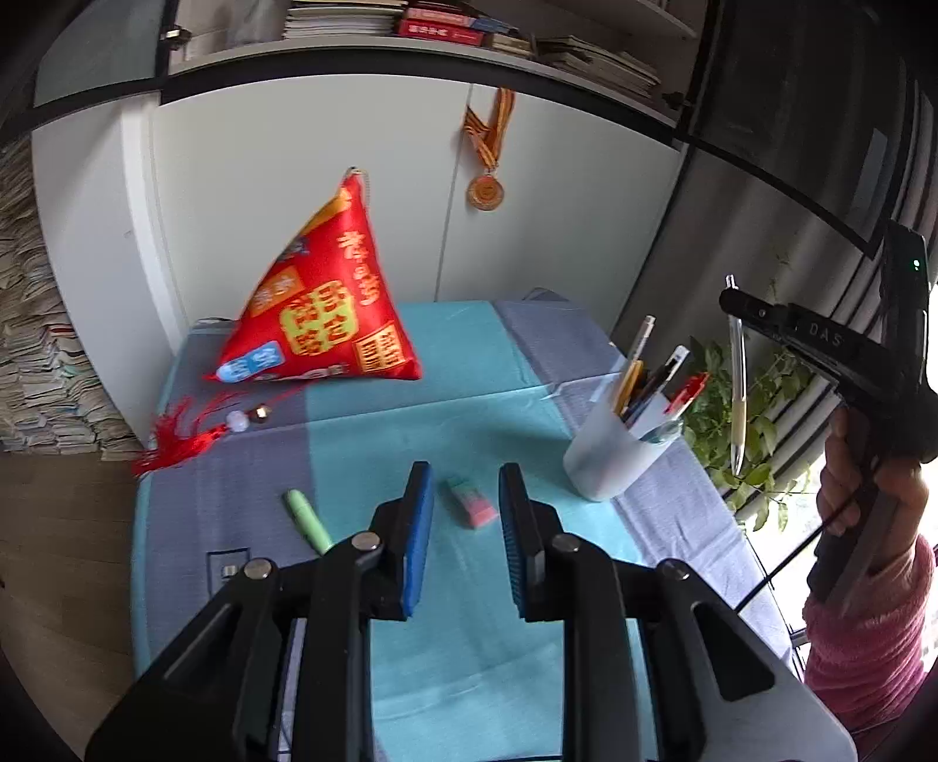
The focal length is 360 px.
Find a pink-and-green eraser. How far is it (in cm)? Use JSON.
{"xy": [472, 502], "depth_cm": 27.7}
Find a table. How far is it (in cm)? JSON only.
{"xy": [458, 404], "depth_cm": 35.9}
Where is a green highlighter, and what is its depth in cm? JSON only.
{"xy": [306, 519], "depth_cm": 23.7}
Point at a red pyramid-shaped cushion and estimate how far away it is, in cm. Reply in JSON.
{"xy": [319, 305], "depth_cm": 27.2}
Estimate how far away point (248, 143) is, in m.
0.374
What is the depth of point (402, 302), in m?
0.696
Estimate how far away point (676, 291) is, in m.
0.806
